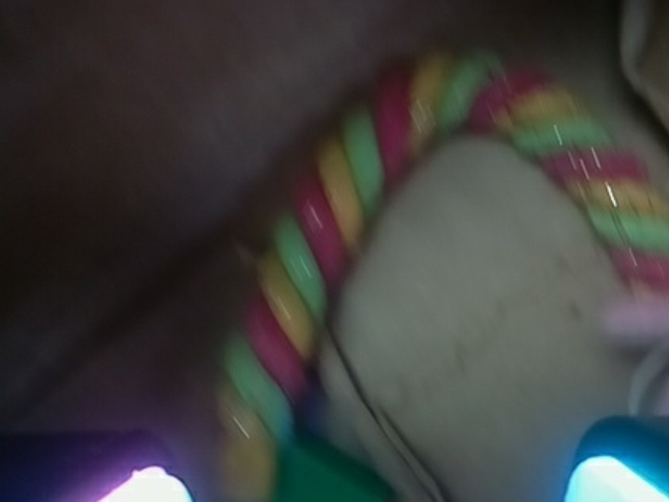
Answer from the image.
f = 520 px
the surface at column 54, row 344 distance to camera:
133 mm
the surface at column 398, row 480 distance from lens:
116 mm
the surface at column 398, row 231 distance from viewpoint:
131 mm
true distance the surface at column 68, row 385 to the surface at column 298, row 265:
69 mm
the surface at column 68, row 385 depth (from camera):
132 mm
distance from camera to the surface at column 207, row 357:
126 mm
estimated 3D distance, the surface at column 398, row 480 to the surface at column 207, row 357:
54 mm
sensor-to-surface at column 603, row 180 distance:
117 mm
